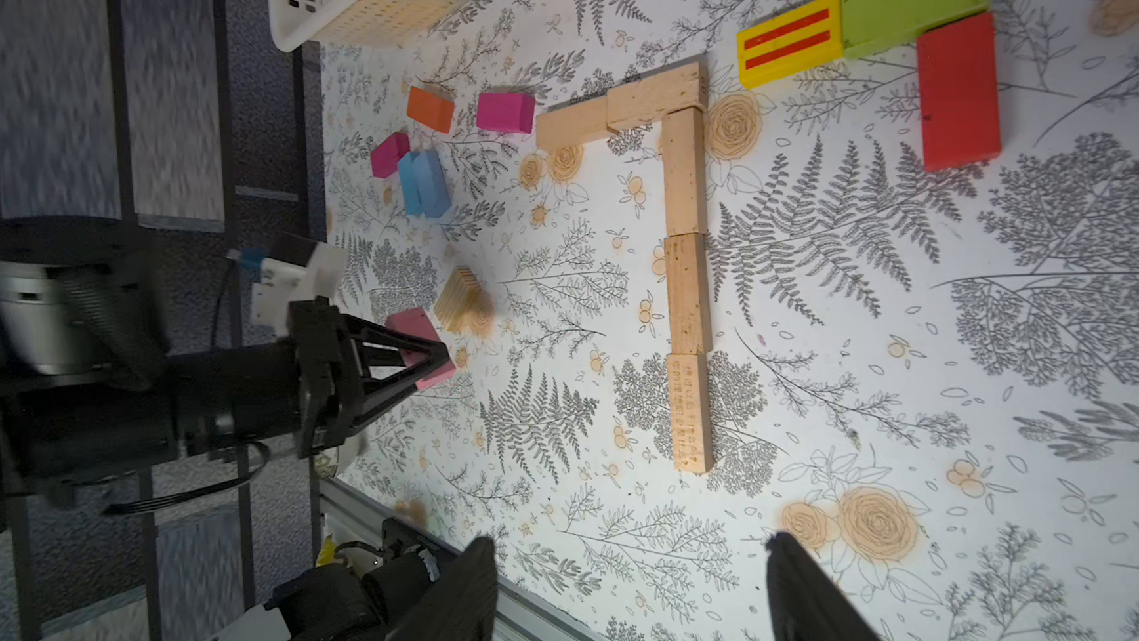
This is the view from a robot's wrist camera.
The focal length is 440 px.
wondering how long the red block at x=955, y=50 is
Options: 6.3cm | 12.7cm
6.3cm
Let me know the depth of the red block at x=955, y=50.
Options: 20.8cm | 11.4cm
20.8cm
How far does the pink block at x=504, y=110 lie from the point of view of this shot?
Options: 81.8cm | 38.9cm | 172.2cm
38.9cm
